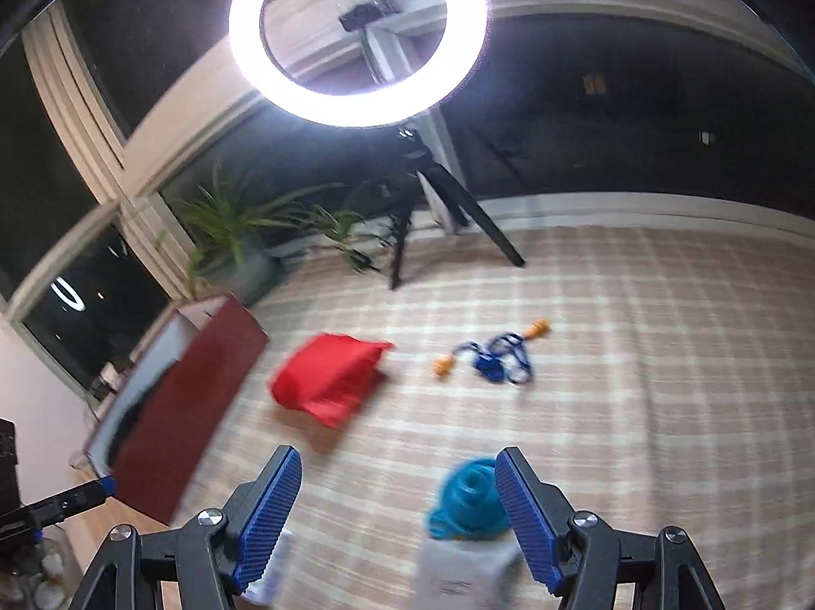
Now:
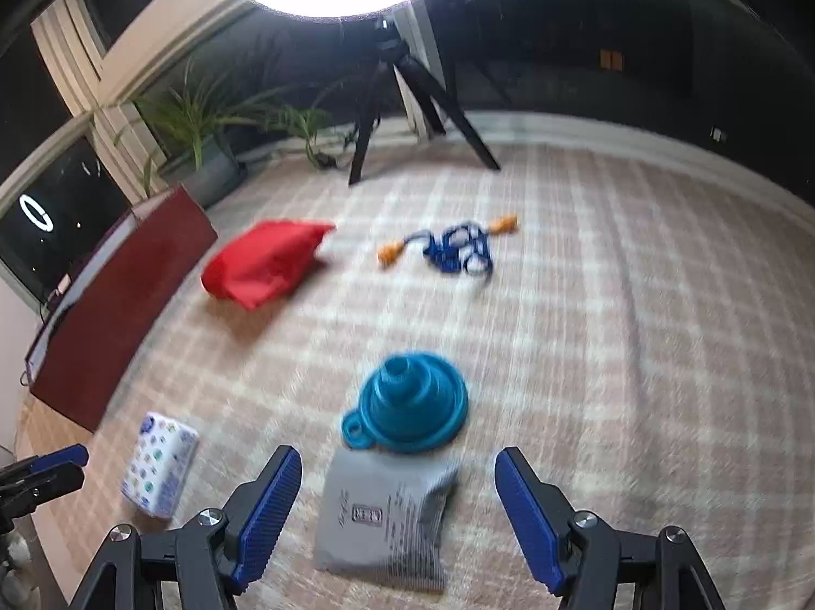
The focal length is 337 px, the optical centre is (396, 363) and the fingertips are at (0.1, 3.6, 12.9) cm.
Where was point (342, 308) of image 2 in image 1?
[410, 420]
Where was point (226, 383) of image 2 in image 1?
[313, 489]
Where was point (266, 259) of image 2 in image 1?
[335, 378]
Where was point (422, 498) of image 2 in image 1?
[496, 570]
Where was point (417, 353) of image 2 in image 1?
[481, 457]
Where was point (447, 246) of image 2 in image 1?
[492, 357]
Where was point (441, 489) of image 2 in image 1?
[511, 562]
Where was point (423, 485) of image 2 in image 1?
[497, 560]
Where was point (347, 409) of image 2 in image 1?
[428, 508]
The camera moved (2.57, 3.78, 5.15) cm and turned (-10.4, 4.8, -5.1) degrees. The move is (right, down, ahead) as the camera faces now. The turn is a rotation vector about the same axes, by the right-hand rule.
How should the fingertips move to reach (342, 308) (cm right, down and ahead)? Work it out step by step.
Match in image 1: (410, 420)
Lens distortion: small
Without the rotation = (410, 420) rotated by (10.4, -4.8, 5.1) degrees = (379, 358)
Parallax in y = 358 - 308 = 50 px
Pixels from centre = 358 - 363 = -5 px
Depth = (focal length * move down - pixels from centre * move ahead) / parallax = (337 * 3.78 - (-5) * 5.15) / 50 = (1273.86 - (-25.75)) / 50 = 1299.61 / 50 = 26.0 cm
Right of the camera = (x - centre x) * depth / focal length = (342 - 396) * 26.0 / 337 = -4.2 cm
Down from the camera = (y - centre y) * depth / focal length = (308 - 363) * 26.0 / 337 = -4.2 cm
Offset = (right, down, depth) - fingertips = (-4.2, -4.2, 26.0) - (0.1, 3.6, 12.9) = (-4.3, -7.8, 13.1) cm
Between the fingers? no
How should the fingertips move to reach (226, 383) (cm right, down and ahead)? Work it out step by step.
Match in image 1: (313, 489)
Lens distortion: too large to triangulate
Depth: about 24.3 cm
Right of the camera: about -13.5 cm
Down from the camera: about 1.6 cm
Offset = (right, down, depth) - fingertips = (-13.5, 1.6, 24.3) - (0.1, 3.6, 12.9) = (-13.6, -2.0, 11.4) cm
Between the fingers? no
